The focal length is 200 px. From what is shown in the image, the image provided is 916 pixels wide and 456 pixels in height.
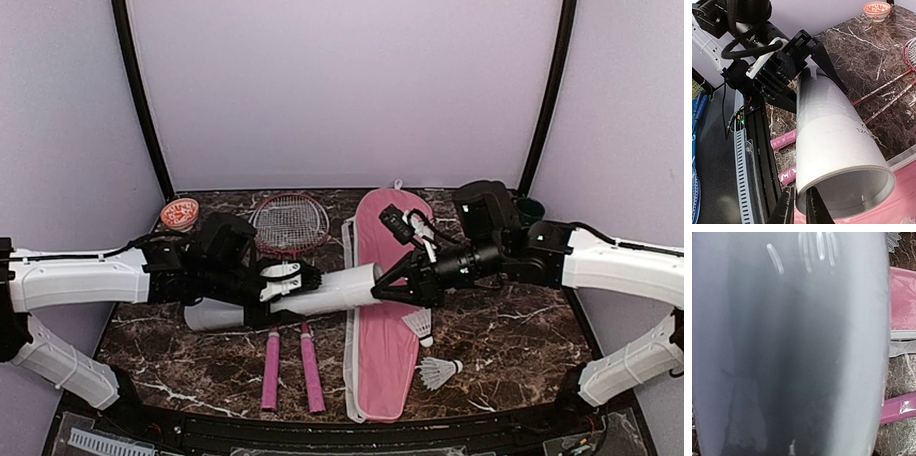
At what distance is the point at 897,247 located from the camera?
0.257 meters

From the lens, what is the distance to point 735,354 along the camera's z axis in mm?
48

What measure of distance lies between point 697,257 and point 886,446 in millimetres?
102

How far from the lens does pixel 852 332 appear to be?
0.052 metres

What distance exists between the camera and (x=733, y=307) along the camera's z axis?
0.046 metres

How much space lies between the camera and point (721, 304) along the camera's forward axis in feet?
0.151

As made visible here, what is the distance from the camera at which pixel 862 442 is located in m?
0.058

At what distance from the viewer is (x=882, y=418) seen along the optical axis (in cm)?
18.3

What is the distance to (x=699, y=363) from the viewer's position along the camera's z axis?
0.049 m

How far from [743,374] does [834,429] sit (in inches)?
1.20

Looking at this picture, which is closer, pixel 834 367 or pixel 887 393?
pixel 834 367

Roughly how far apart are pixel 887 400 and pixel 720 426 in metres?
0.185

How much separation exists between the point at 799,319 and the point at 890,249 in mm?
280

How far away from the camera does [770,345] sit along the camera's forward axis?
0.048m

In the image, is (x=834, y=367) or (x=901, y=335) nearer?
(x=834, y=367)

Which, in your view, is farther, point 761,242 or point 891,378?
point 891,378

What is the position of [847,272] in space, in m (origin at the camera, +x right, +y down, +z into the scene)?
(0.012, -0.019, 0.050)

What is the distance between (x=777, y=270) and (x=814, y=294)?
0.037 ft

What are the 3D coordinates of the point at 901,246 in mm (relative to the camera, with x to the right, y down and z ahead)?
(158, -150, 256)

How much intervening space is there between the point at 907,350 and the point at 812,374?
0.204 m

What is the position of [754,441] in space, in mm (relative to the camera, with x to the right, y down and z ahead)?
(-14, 28, 50)
